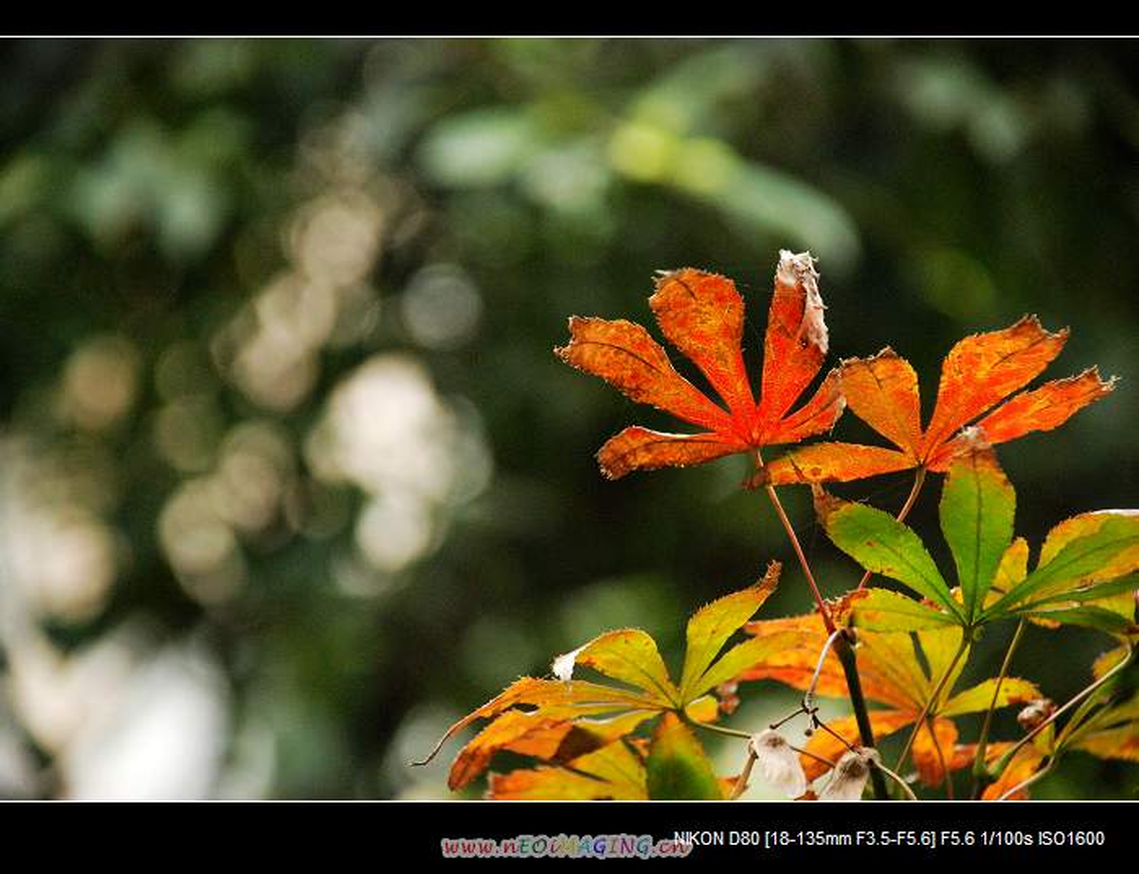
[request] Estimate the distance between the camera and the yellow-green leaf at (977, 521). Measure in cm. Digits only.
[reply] 38.2
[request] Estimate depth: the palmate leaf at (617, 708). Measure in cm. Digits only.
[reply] 40.9
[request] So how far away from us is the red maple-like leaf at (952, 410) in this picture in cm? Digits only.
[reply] 39.1
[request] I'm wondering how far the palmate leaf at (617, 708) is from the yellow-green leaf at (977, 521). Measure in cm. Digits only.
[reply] 9.1
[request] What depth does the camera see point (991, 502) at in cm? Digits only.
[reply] 38.1
